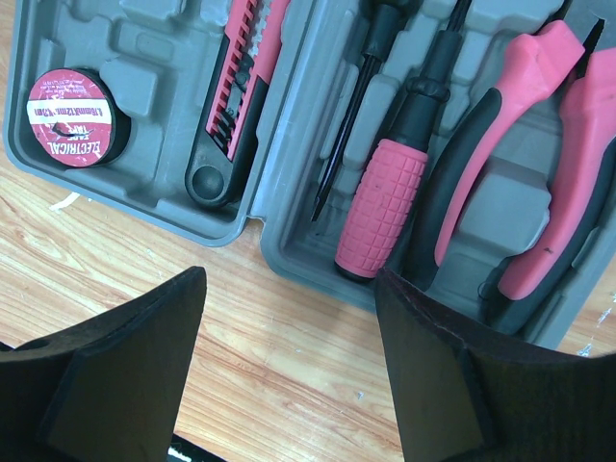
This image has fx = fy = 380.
What's the depth to pixel 362,107, in cm? A rough figure will do. Return JSON. Answer: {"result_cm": 14}
Tell me how far it is between pixel 307,374 and pixel 537,98. (Unit: cm) A rough figure will do. Return JSON. Answer: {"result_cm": 16}
Estimate the distance from the camera to pixel 19,82. (Unit: cm) A rough figure will do. Return JSON. Answer: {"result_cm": 16}
